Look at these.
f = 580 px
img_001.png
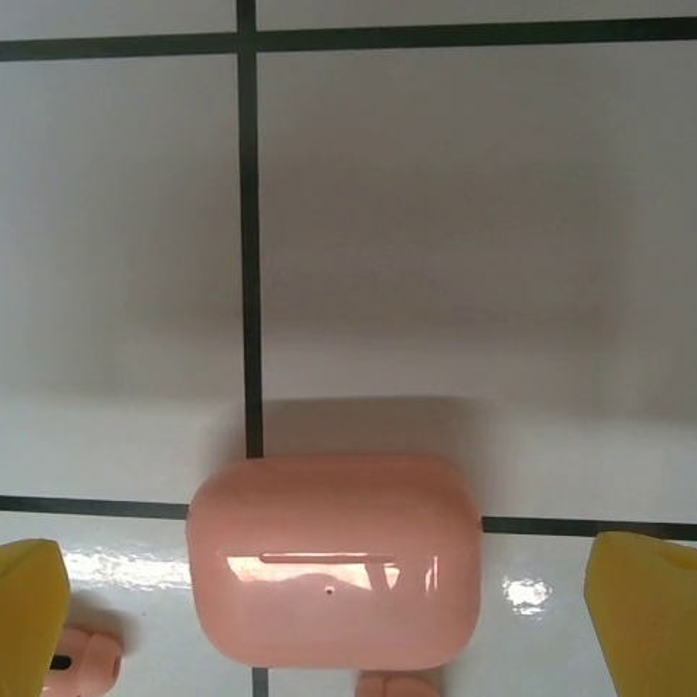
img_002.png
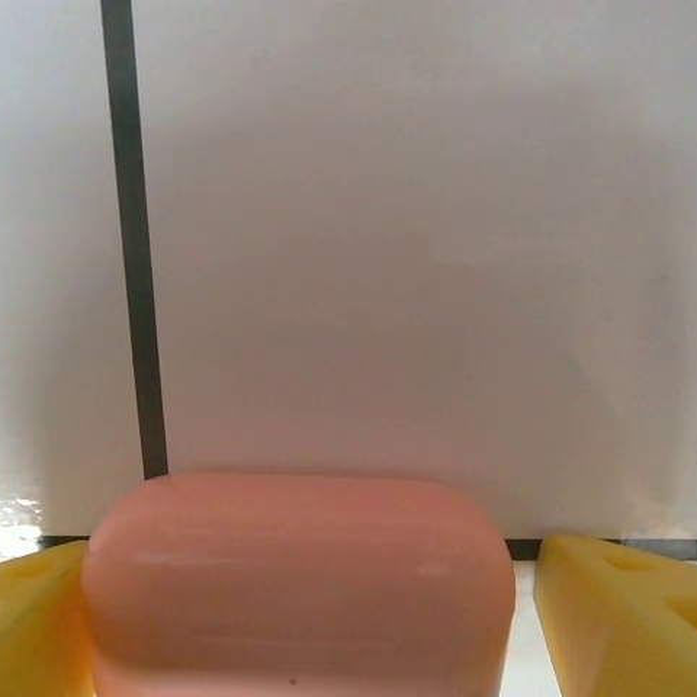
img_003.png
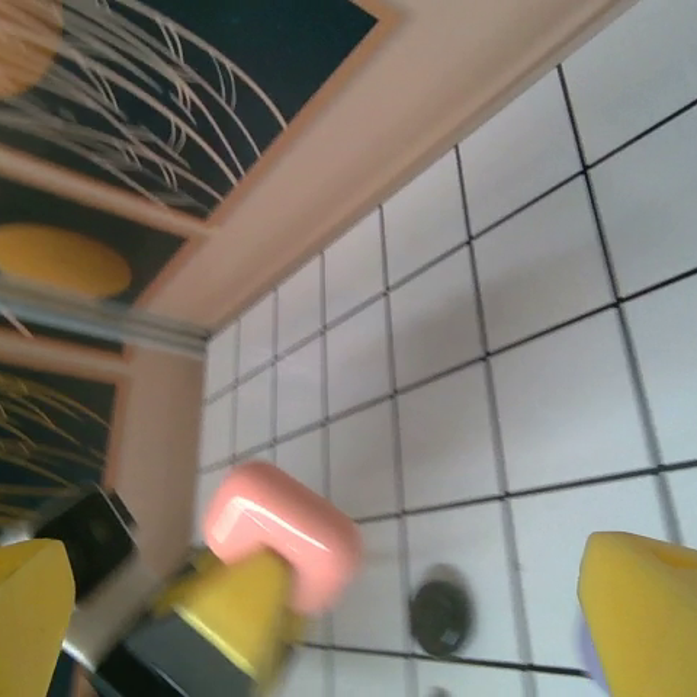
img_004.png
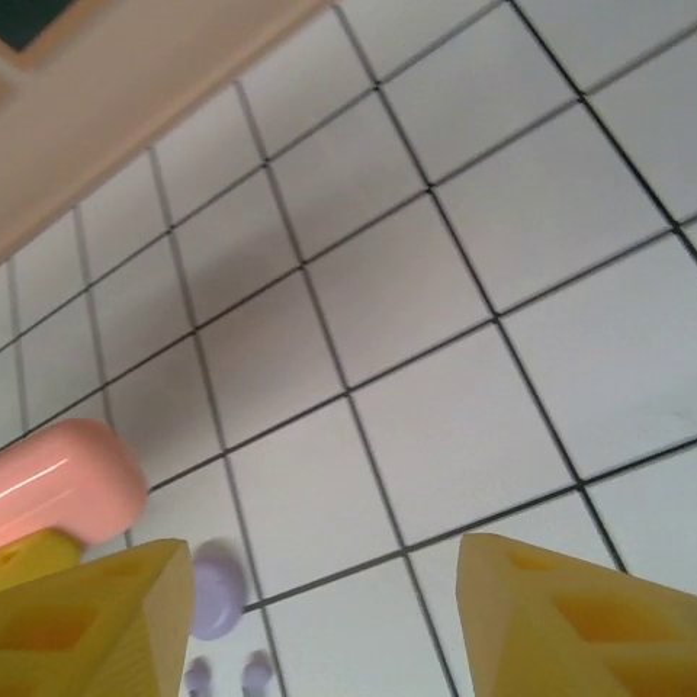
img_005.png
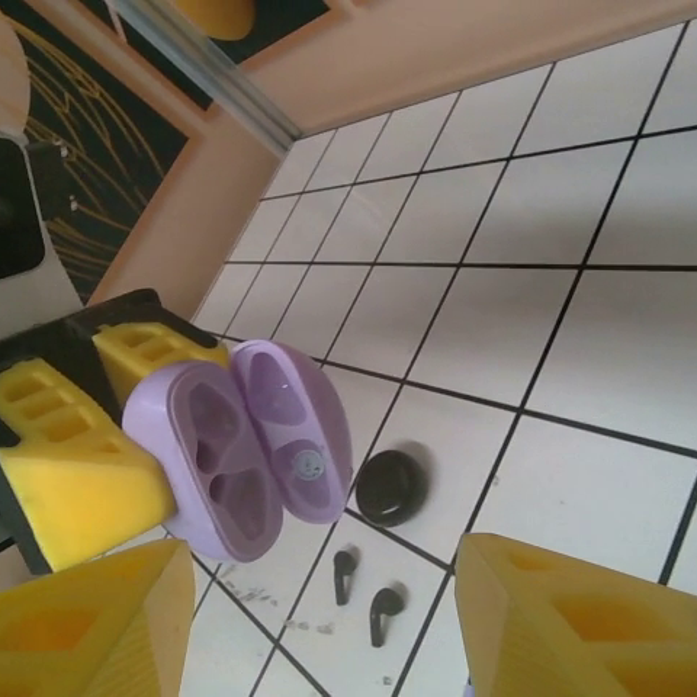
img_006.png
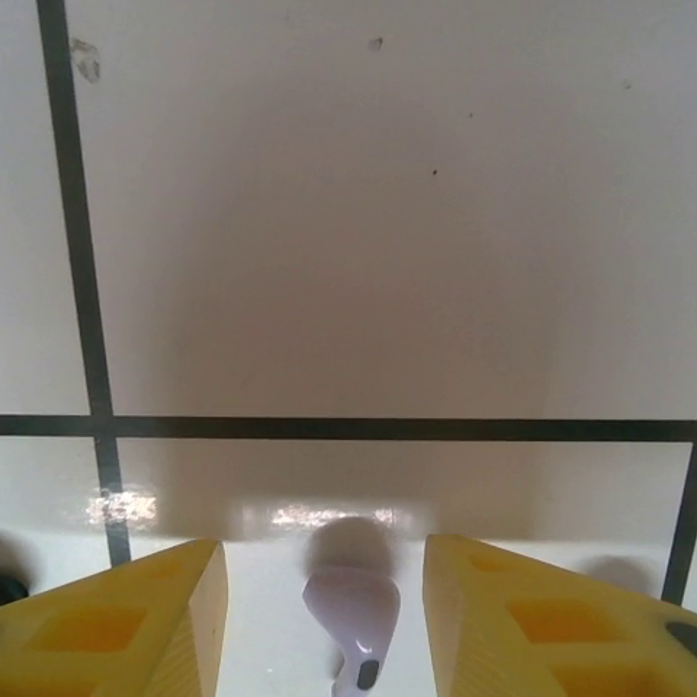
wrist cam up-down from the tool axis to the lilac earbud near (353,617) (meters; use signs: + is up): -0.015
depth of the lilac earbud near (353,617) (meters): 0.102
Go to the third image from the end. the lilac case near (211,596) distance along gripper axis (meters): 0.191
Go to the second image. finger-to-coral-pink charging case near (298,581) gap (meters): 0.024
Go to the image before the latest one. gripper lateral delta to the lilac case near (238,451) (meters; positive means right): -0.019
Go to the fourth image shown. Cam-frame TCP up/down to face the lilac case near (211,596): down
